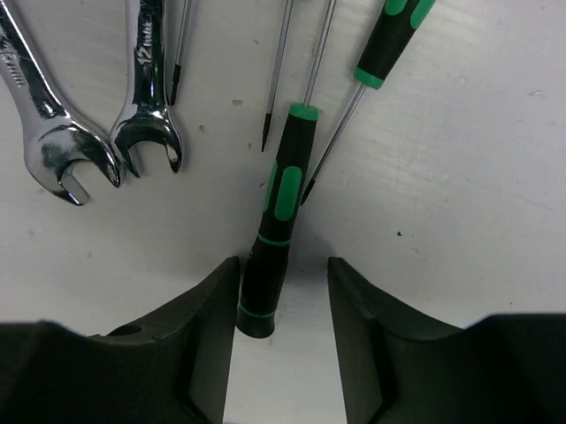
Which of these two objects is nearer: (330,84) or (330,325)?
(330,84)

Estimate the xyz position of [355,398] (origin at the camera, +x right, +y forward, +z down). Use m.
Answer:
(0.019, 0.098, 0.052)

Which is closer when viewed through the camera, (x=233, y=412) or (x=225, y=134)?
(x=225, y=134)

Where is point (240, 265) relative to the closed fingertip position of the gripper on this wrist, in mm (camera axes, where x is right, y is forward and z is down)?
(-18, 1, -1)

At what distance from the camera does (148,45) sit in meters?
0.10

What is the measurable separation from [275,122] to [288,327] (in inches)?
3.88

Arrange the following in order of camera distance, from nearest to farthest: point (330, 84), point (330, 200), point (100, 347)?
point (100, 347) < point (330, 84) < point (330, 200)

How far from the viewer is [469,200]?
0.14m

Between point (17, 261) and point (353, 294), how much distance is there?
0.463ft

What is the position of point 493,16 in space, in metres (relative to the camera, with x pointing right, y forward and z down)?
(0.064, 0.106, -0.061)

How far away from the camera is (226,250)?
0.14 m

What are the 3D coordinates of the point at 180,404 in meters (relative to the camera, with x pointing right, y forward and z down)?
(-0.022, 0.070, 0.039)

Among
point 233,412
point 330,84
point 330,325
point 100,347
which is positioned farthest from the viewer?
point 233,412

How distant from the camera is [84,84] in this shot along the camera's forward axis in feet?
0.37

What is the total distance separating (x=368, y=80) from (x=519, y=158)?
0.223ft

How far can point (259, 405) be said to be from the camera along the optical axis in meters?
0.20

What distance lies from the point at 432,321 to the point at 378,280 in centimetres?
7.4

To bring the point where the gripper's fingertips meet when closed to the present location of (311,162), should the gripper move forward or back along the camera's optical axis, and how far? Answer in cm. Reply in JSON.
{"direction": "back", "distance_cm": 2.1}

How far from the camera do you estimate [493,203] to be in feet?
0.45

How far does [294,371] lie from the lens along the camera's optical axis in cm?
18.3

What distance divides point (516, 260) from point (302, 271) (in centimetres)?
9.4

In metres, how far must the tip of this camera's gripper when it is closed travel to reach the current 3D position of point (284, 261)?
0.01

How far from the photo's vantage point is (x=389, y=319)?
0.08 metres

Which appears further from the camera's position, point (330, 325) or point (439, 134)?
point (330, 325)

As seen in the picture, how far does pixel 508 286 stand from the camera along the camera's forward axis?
0.16m

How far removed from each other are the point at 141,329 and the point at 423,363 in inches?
2.30

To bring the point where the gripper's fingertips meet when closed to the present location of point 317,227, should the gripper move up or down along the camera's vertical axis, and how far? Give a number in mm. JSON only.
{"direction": "up", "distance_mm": 18}
